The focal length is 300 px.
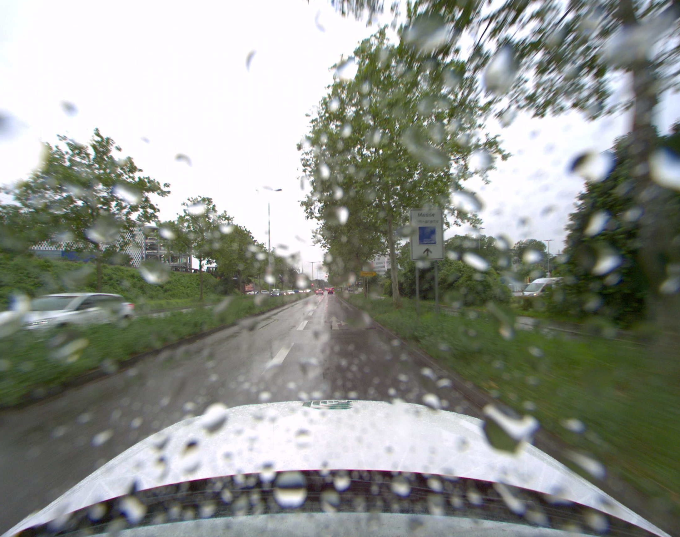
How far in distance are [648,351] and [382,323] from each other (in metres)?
8.08

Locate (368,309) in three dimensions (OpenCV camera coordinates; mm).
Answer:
(1567, 2304, 17197)

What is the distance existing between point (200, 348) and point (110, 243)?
1574cm

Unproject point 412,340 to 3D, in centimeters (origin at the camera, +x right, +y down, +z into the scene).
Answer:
(180, 182, 770)

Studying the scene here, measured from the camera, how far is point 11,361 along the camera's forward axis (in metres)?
4.33

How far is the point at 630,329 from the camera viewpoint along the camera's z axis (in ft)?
33.9

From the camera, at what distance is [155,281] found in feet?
163

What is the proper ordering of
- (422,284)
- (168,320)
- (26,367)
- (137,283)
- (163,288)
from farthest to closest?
(163,288) > (137,283) > (422,284) > (168,320) > (26,367)

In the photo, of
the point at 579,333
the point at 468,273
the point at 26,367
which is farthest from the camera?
the point at 468,273

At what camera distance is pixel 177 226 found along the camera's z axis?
29947mm

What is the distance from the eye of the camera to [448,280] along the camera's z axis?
2722 centimetres

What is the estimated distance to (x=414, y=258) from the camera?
33.6 ft

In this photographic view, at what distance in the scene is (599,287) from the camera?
10925 mm

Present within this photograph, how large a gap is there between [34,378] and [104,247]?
20216 millimetres

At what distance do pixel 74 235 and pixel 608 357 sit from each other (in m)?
24.1

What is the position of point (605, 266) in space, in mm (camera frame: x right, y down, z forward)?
(9001, -48, 10892)

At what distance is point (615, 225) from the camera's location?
1020 cm

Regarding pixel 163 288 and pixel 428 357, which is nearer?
pixel 428 357

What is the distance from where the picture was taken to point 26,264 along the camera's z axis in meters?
30.5

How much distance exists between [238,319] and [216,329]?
2.52m

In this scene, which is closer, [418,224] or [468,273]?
[418,224]

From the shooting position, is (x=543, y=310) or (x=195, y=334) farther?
(x=543, y=310)

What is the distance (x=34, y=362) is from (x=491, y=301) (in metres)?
22.8
